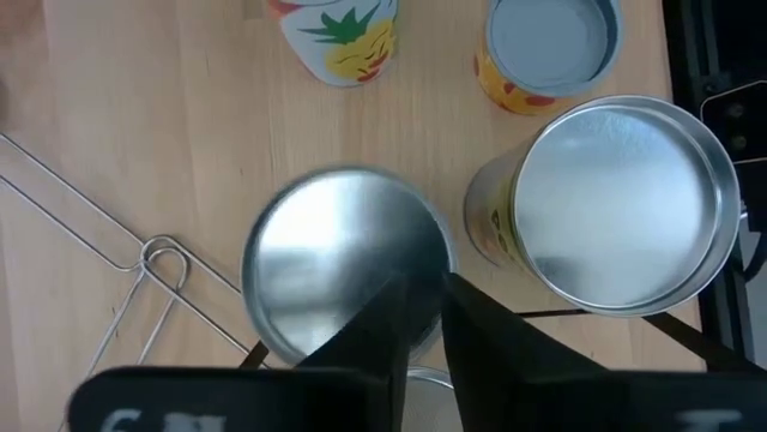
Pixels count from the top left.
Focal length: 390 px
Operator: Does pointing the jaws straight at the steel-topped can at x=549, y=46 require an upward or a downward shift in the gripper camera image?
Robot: up
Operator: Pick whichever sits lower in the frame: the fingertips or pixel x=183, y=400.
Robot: pixel x=183, y=400
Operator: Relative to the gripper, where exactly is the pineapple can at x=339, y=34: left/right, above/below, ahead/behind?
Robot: left 3.0 centimetres; up 7.3 centimetres; forward 7.7 centimetres
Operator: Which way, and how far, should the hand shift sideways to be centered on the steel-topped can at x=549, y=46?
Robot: right 7.0 centimetres
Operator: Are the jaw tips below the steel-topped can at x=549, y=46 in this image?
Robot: yes
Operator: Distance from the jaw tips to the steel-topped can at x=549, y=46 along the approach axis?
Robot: 11.2 centimetres
